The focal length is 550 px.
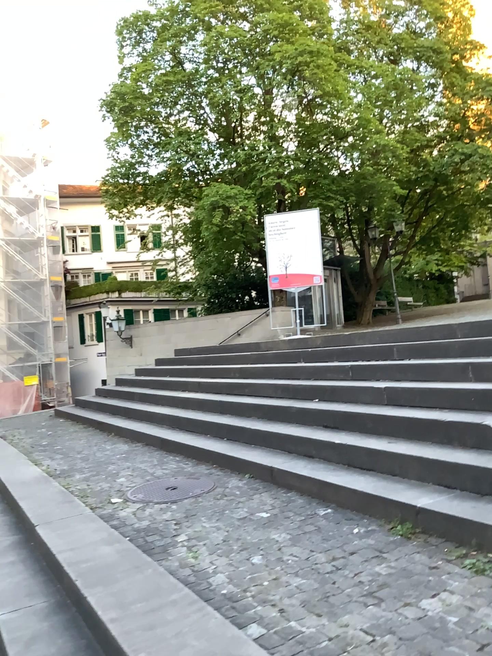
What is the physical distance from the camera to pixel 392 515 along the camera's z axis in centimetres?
284

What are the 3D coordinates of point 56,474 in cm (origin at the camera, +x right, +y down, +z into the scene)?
(-156, 127, 453)

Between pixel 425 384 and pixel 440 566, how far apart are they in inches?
74.9

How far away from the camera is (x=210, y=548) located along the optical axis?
2688 mm

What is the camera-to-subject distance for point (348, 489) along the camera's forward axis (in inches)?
124

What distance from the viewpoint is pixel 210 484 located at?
390 cm

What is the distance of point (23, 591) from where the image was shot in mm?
2705

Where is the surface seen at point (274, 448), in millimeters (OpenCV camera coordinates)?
(230, 1003, 4289)

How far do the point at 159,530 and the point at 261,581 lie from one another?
0.94 metres

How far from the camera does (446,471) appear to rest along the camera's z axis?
2.96 metres

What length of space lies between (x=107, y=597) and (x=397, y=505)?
4.87 feet

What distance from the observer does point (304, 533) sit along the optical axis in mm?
2799

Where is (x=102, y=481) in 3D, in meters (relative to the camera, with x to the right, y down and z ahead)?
(-1.09, 1.23, 4.18)

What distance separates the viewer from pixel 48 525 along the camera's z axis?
3.32 metres

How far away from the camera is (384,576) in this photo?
2.22 metres
